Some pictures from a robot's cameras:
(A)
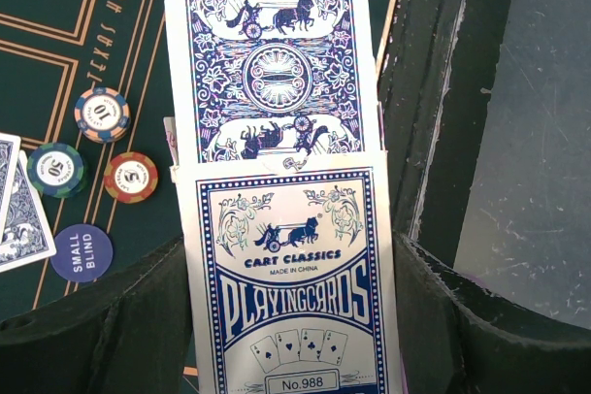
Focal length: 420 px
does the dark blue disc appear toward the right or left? left
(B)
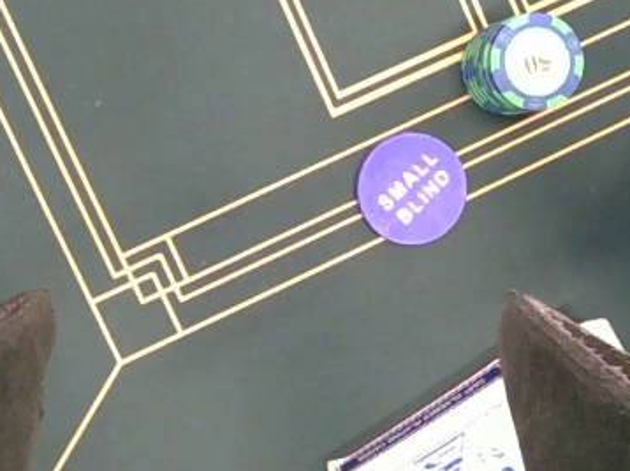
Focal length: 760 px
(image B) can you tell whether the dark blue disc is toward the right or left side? right
